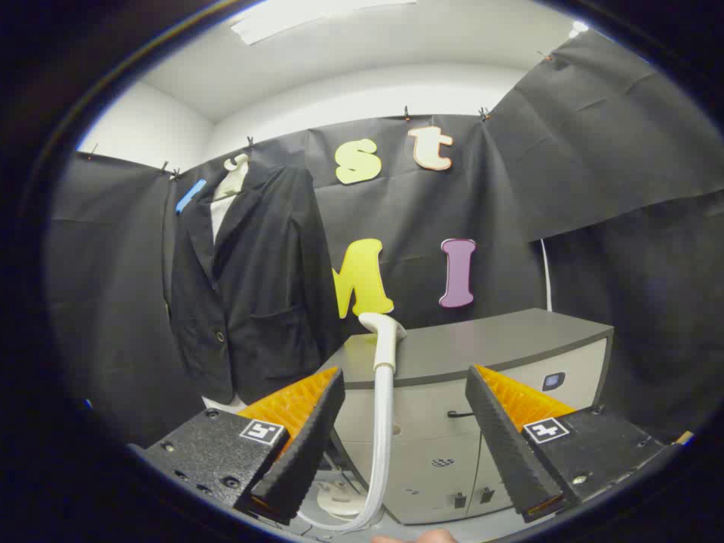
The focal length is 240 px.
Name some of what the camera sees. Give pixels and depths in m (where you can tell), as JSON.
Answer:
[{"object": "grey-topped cabinet", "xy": [492, 343]}, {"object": "pale hanger", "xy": [235, 173]}, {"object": "black jacket", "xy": [251, 286]}, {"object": "dark handle", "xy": [455, 415], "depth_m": 0.252}, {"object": "thin white cable", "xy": [547, 274]}]

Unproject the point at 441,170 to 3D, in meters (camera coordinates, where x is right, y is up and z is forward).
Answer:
(0.290, 0.457, 0.831)

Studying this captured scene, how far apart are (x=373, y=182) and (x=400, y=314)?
0.59 m

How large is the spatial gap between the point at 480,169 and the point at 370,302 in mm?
730

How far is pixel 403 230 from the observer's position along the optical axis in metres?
0.84

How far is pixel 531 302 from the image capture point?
0.70m

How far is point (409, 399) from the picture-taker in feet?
0.91

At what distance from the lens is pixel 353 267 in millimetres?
882

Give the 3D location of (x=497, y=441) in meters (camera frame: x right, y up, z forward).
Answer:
(0.051, -0.083, 0.064)

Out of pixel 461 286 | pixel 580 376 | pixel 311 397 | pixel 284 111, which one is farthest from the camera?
pixel 284 111

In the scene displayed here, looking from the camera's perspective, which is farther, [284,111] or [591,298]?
[284,111]

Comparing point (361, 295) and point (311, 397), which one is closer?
point (311, 397)

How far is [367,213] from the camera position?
0.89 metres

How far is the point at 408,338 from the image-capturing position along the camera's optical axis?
1.567ft

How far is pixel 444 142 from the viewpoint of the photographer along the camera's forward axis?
832 millimetres

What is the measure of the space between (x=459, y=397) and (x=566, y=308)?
2.111 ft

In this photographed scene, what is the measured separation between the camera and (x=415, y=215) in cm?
83.6

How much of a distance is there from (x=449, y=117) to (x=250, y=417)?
1231mm
